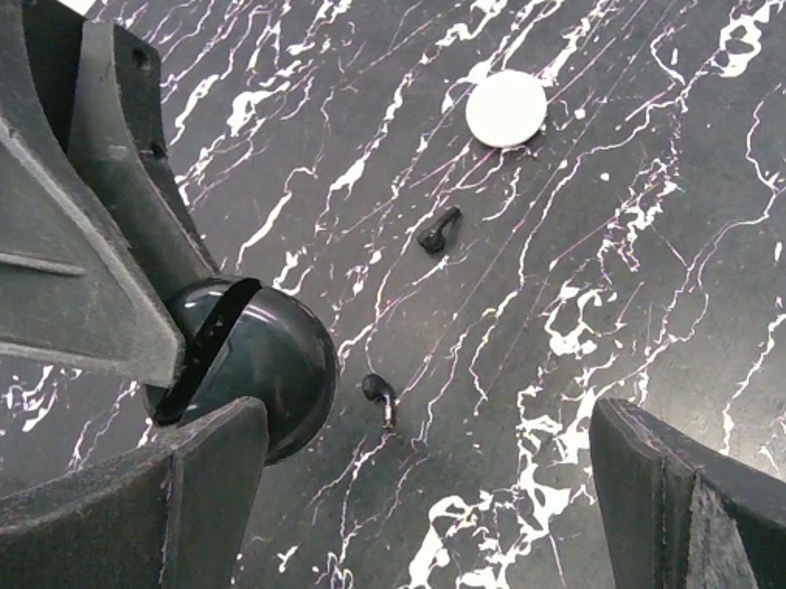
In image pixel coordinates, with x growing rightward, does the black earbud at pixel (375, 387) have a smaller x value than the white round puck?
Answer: yes
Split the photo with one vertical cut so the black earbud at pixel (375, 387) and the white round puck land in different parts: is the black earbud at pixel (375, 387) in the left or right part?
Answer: left
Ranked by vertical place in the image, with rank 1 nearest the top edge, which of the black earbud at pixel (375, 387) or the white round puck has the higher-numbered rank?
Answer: the black earbud
